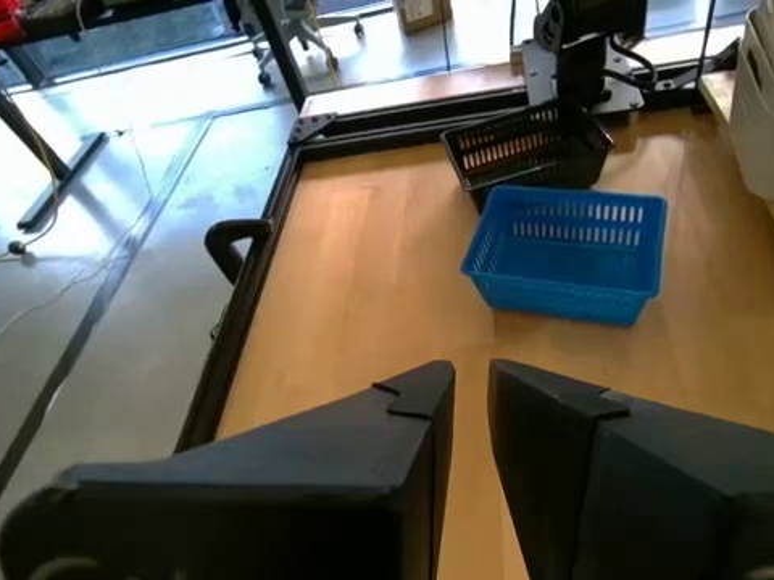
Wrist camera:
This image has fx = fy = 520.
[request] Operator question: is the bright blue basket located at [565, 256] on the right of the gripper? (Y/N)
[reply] Y
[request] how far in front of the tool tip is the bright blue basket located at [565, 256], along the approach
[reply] Close to 40.0 centimetres.
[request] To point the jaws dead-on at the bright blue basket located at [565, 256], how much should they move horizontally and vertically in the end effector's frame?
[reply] You'd move 12.6 centimetres right and 8.3 centimetres down.
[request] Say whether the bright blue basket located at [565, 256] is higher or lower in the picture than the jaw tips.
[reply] In the picture, the bright blue basket located at [565, 256] appears higher than the jaw tips.
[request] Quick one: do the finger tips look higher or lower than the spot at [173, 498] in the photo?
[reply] The finger tips are higher in the photo.
